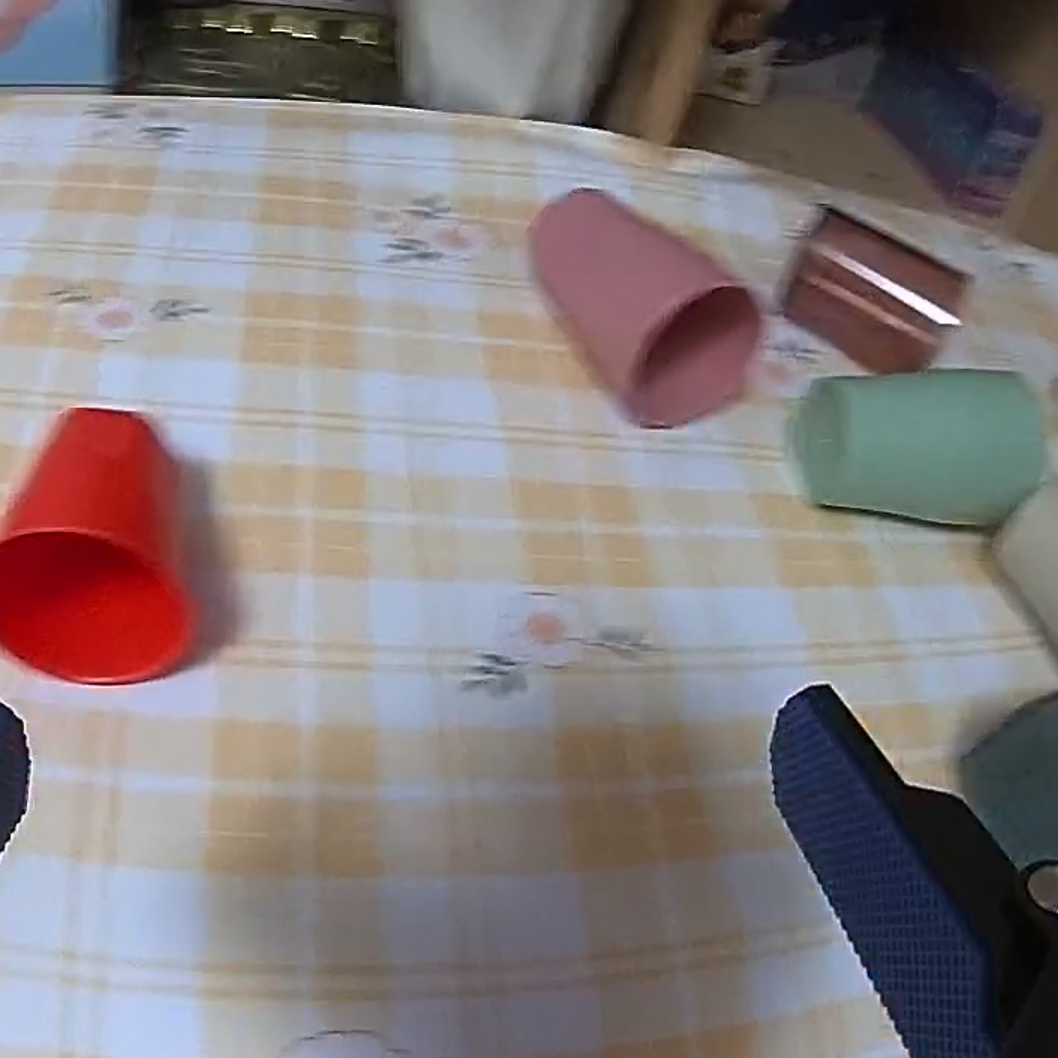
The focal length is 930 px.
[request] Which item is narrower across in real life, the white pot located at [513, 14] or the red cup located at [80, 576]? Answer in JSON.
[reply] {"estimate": "red cup"}
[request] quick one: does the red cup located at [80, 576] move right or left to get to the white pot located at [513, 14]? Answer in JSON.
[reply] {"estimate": "right"}
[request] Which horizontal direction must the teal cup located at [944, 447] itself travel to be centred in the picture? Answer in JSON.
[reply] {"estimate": "left"}
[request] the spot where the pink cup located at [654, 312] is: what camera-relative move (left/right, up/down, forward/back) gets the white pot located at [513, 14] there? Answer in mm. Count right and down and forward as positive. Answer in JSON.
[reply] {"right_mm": 31, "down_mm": 201, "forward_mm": -156}
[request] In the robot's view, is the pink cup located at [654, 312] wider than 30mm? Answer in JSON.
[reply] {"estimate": true}
